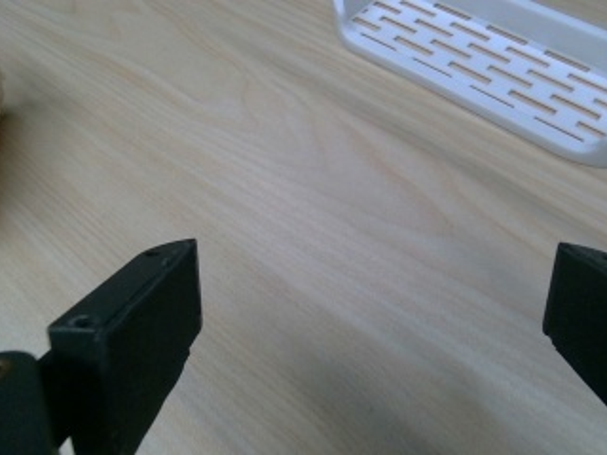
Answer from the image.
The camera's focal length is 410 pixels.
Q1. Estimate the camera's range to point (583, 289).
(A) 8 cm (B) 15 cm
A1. A

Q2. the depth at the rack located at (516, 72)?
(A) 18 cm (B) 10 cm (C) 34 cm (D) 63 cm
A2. A

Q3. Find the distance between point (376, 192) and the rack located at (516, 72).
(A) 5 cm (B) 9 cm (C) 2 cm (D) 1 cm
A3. B

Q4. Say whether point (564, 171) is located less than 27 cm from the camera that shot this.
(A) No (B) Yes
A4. B

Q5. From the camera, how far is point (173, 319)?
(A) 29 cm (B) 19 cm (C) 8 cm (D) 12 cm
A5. C

